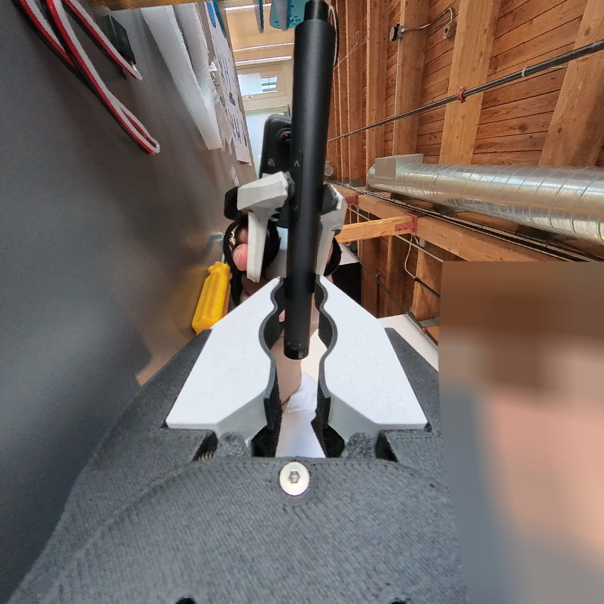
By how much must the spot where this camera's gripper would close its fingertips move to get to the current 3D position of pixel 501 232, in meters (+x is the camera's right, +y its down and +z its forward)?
(1.608, -0.549, 1.888)

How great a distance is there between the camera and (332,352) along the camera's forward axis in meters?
0.084

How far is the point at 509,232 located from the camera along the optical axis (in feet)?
6.627

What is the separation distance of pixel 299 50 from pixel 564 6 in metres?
3.166

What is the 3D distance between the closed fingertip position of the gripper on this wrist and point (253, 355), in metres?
0.078

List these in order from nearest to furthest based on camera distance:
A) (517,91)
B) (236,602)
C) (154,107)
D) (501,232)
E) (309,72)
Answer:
(236,602) < (309,72) < (154,107) < (501,232) < (517,91)

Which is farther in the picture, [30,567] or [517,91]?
[517,91]

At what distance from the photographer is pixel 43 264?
63 millimetres

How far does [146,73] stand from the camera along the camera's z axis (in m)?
0.137

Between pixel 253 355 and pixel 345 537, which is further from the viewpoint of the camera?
pixel 253 355

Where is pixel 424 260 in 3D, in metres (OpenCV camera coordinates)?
(1.580, -0.541, 3.267)

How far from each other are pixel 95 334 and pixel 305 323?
0.094 meters

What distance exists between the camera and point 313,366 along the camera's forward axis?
3.093 metres

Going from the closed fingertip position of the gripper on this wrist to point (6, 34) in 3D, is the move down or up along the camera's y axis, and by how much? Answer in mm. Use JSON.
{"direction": "up", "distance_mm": 52}

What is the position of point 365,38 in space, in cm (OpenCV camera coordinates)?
(120.5, -502.8, 484.2)

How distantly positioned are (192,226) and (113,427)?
139 millimetres

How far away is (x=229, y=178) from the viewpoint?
348mm

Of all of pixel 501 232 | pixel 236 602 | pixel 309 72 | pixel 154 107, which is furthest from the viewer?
pixel 501 232

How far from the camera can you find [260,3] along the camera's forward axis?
6.32 inches

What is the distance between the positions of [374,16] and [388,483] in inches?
238.87

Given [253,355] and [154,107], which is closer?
[253,355]

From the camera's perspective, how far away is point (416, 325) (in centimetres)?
351.3

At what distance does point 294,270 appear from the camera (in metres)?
0.132

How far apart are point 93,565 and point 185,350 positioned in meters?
0.053

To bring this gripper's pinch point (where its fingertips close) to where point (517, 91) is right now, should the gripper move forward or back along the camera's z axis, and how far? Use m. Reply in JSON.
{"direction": "forward", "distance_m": 2.035}

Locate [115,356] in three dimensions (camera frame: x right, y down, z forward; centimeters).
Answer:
(-6.0, 1.8, 8.2)

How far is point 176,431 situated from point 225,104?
1.734ft
